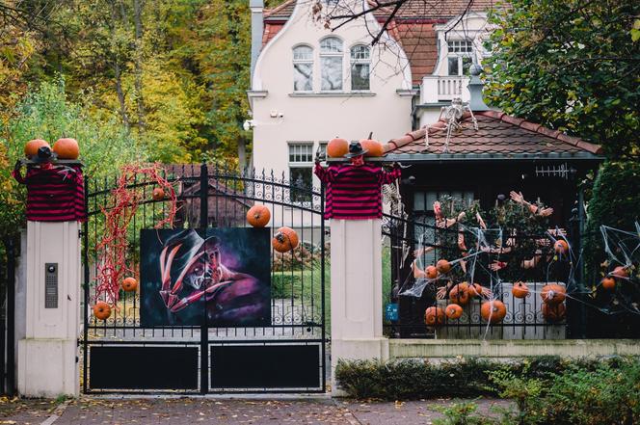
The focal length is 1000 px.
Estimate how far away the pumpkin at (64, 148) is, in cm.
1262.5
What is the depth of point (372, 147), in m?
12.578
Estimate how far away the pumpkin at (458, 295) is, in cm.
1284.4
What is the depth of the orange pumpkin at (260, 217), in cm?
1287.5
